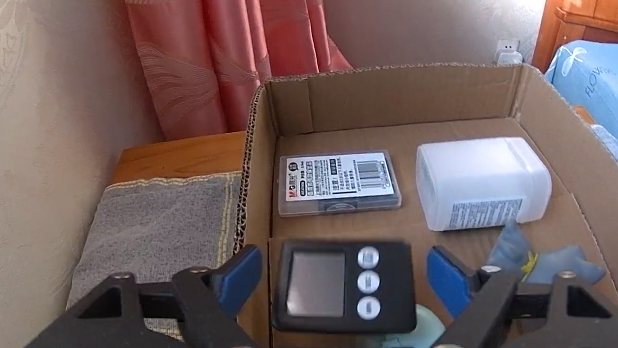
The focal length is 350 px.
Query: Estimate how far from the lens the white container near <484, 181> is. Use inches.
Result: 8.3 in
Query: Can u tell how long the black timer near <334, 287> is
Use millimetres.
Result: 55 mm
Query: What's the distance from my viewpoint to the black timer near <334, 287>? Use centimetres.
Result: 13.4 cm
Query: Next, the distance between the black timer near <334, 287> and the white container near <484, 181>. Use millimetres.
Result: 126 mm
